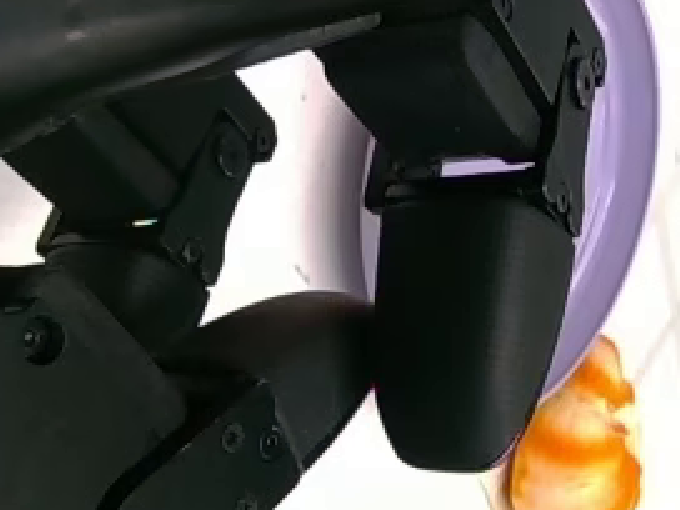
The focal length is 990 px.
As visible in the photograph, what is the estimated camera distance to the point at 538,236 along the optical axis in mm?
124

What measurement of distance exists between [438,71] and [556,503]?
1.229 feet

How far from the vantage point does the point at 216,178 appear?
13.2 centimetres

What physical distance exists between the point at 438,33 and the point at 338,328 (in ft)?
0.126

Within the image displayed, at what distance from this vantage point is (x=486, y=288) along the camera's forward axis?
120 mm

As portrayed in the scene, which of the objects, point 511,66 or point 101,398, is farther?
point 511,66

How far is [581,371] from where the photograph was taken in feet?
1.563

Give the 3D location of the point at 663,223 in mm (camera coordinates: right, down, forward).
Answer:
(183, -18, 543)

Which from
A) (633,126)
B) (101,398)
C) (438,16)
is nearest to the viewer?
(101,398)

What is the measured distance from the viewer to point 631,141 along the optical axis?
0.453 metres

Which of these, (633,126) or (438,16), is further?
(633,126)

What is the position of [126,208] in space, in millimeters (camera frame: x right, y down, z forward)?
(-26, -6, 127)

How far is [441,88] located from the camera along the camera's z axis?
116 millimetres

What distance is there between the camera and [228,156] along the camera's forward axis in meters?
0.134

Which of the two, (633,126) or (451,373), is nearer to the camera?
(451,373)

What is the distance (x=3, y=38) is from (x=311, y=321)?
66 millimetres

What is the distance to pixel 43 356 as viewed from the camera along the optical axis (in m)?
0.090

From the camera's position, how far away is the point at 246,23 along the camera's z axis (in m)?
0.077

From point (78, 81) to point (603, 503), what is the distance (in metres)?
0.433

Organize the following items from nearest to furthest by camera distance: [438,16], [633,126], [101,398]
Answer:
[101,398], [438,16], [633,126]

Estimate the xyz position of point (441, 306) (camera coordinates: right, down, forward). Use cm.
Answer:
(1.3, 0.6, 12.2)
